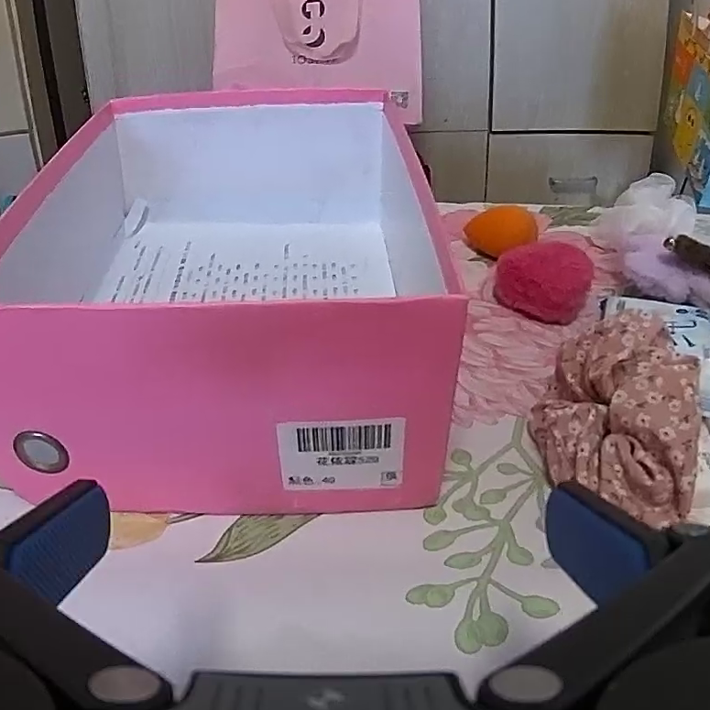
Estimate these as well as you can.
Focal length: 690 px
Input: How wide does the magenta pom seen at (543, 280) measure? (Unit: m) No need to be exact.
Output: 0.06
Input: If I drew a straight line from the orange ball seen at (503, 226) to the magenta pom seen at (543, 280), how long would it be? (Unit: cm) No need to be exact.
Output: 8
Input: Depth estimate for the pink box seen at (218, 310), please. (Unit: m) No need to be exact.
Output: 0.23
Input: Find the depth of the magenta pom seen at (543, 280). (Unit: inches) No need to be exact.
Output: 16
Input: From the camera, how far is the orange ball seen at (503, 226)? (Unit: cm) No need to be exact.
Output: 46
